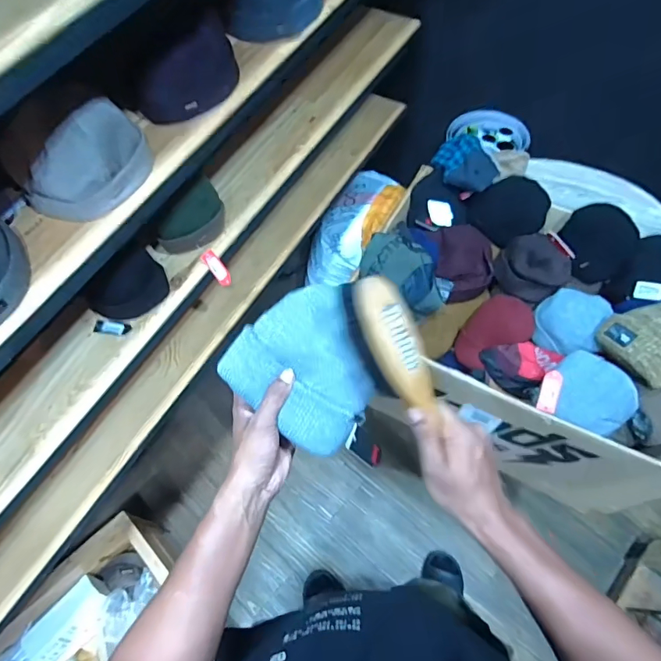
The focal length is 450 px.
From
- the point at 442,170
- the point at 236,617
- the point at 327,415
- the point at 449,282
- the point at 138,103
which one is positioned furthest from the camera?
the point at 236,617

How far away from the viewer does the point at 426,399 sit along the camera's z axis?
0.438 metres

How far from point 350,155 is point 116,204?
919mm

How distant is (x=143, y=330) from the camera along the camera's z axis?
2.685 ft

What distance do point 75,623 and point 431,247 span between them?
133.0 cm

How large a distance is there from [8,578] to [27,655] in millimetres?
471

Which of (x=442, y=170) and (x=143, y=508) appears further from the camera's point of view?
(x=143, y=508)

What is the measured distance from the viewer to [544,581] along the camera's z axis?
0.388 meters

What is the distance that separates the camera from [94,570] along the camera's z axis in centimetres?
119.6

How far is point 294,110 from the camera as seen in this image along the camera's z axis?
3.682ft

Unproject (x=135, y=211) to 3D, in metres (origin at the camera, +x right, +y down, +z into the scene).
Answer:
(-0.285, -0.172, 0.651)

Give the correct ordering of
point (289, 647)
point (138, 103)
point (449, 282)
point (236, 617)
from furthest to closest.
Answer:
1. point (236, 617)
2. point (449, 282)
3. point (138, 103)
4. point (289, 647)

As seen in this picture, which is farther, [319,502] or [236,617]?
[319,502]

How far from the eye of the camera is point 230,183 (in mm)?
989

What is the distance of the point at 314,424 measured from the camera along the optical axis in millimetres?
455

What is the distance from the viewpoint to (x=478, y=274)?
1024 mm

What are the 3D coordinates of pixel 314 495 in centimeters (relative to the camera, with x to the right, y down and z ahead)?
(-5.9, 57.3, 150.3)

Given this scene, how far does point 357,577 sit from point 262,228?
108.2 cm

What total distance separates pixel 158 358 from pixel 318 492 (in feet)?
2.547

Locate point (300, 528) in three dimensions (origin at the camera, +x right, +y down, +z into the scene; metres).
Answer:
(-0.101, 0.665, 1.438)

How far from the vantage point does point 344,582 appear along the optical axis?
1.326 meters

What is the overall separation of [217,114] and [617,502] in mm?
1041

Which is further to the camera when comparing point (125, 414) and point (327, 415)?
point (125, 414)
